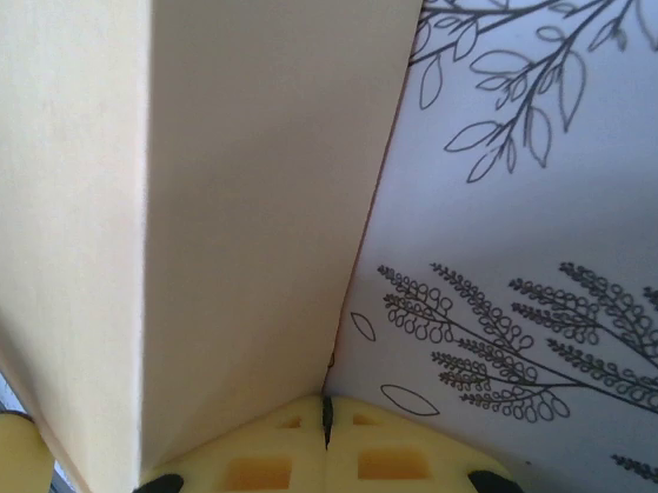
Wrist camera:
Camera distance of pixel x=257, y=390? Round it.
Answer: Pixel x=257, y=390 sits about 8cm away.
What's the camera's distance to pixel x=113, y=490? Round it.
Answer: It's roughly 7cm from the lens.
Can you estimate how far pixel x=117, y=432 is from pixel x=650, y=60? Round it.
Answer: It's about 8cm.
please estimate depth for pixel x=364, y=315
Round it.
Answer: About 8cm.
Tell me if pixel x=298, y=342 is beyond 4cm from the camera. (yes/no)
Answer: Yes.
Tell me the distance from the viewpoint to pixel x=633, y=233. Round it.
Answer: Roughly 5cm from the viewpoint.
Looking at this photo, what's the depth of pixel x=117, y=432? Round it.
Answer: Pixel x=117, y=432 sits about 7cm away.
